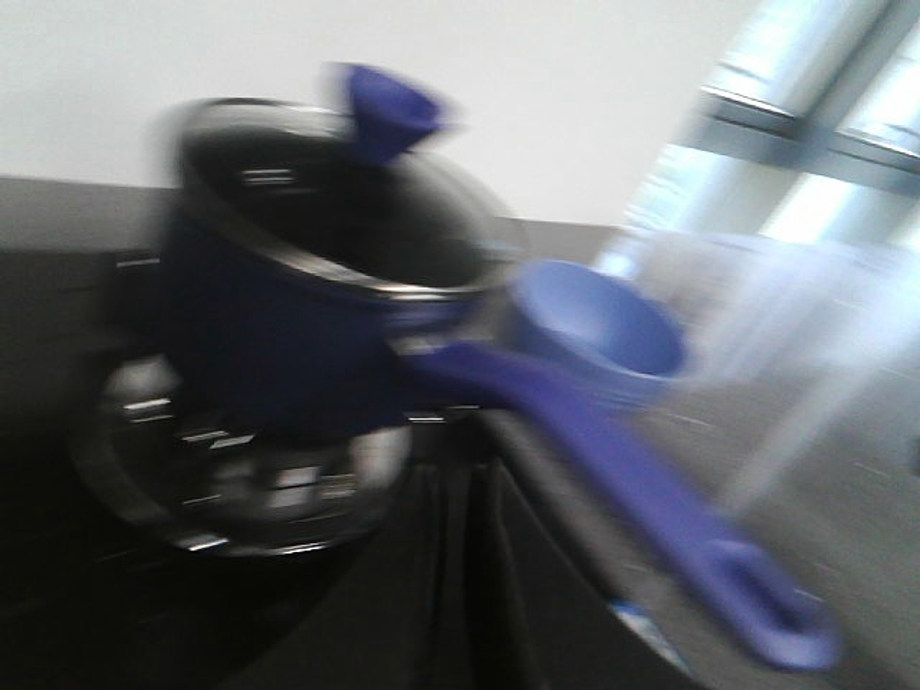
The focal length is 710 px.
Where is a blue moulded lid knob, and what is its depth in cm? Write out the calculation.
Position in the image: (394, 115)
Edge pixels: (352, 117), (438, 109)
Size in the image = √((438 − 352)² + (117 − 109)²) = 86 px
Physical size ≈ 3.9 cm
Distance from the camera = focal length × physical size / size in the image = 710 × 3.9 / 86 = 32.2 cm
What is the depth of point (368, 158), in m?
0.319
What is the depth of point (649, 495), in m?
0.214
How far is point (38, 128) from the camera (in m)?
0.484
